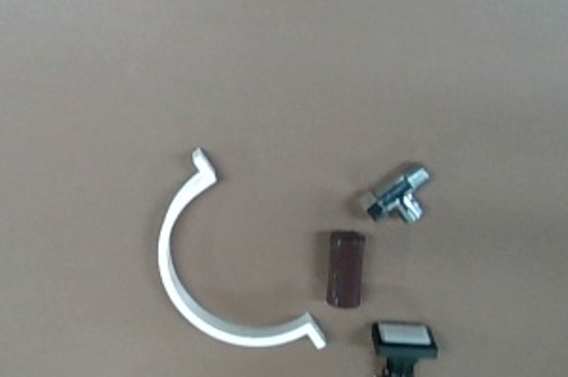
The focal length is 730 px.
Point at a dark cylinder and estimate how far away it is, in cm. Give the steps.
Location: (348, 245)
Opposite edges: (343, 308), (348, 233)
Span in the image = √((348 - 343)² + (308 - 233)²) = 75 px
Real span ≈ 6.4 cm
Depth = focal length · real span / span in the image = 730 · 6.4 / 75 = 62.3 cm
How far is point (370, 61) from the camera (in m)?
0.598
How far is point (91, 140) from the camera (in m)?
0.633
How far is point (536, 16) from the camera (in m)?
0.579
